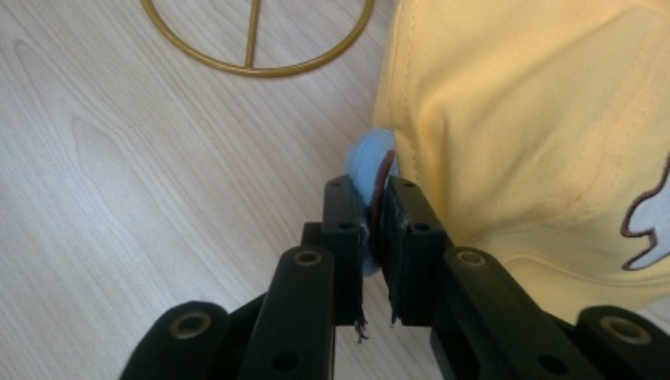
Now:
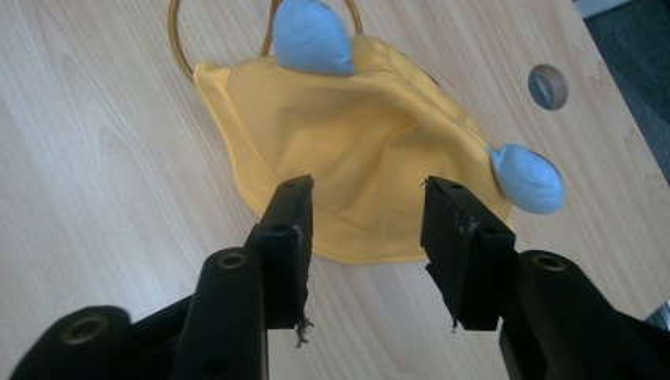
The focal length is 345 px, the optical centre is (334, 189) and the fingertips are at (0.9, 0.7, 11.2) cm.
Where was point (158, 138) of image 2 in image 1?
[144, 118]
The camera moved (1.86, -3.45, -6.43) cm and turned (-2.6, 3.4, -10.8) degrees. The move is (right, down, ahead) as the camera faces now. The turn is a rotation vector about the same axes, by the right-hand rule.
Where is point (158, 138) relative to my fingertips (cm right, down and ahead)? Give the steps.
Match in image 1: (144, 118)
Lens distortion: small
With the camera's turn undone = (144, 118) rotated by (2.6, -3.4, 10.8) degrees = (133, 61)
Parallax in y = 61 − 138 = -77 px
Pixels from centre = 61 − 189 = -128 px
Depth = (focal length × move down − pixels from centre × move ahead) ÷ parallax = (345 × (-3.45) − (-128) × (-6.43)) ÷ (-77) = (-1190.25 − 823.04) ÷ (-77) = -2013.29 ÷ (-77) = 26.1 cm
Right of the camera = (x − centre x) × depth ÷ focal length = (158 − 334) × 26.1 ÷ 345 = -13.3 cm
Down from the camera = (y − centre y) × depth ÷ focal length = (138 − 189) × 26.1 ÷ 345 = -3.9 cm
From the fingertips = (right, down, depth) − fingertips = (-13.3, -3.9, 26.1) − (0.9, 0.7, 11.2) = (-14.2, -4.6, 14.9) cm
If I closed now, would that point be between the fingertips? no
